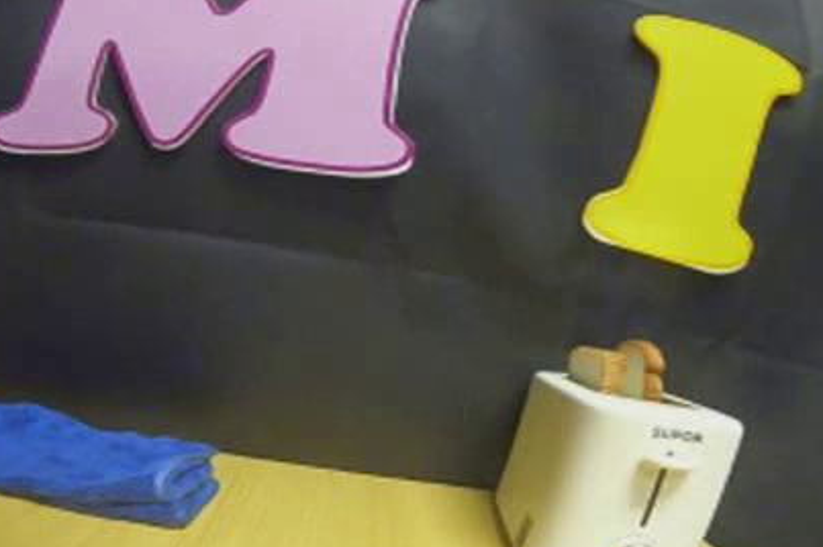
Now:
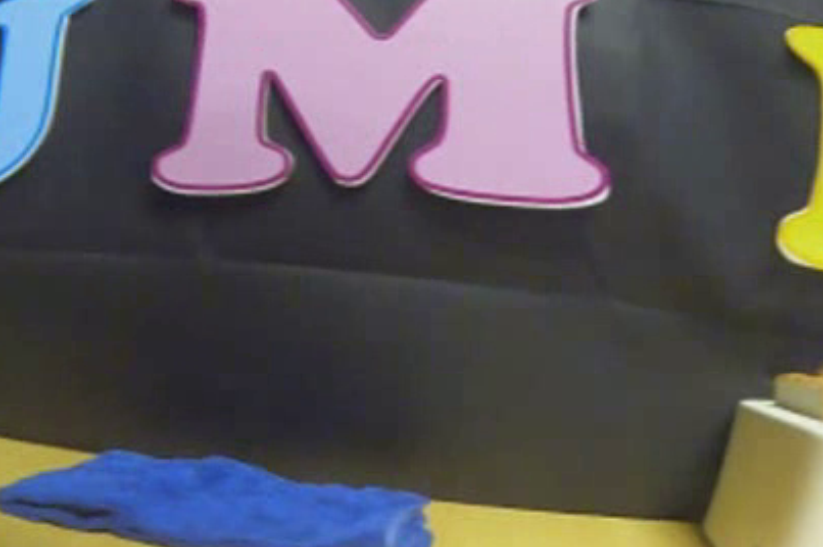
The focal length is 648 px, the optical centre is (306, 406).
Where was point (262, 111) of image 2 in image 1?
[96, 77]
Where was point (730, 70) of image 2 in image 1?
[566, 54]
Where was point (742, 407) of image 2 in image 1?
[536, 378]
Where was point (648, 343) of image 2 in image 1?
[442, 313]
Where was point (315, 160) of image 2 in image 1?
[136, 124]
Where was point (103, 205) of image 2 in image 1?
out of view
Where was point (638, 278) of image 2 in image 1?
[436, 250]
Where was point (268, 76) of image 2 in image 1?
[109, 45]
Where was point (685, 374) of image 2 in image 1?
[478, 343]
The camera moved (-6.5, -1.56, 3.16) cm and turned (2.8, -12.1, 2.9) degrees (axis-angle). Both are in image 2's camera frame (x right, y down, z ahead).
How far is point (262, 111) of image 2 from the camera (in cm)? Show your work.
Match in image 1: (96, 77)
Lens distortion: too large to triangulate
Depth ≈ 56.9 cm
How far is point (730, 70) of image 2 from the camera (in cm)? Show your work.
Match in image 1: (566, 54)
Lens distortion: too large to triangulate
Depth ≈ 43.7 cm
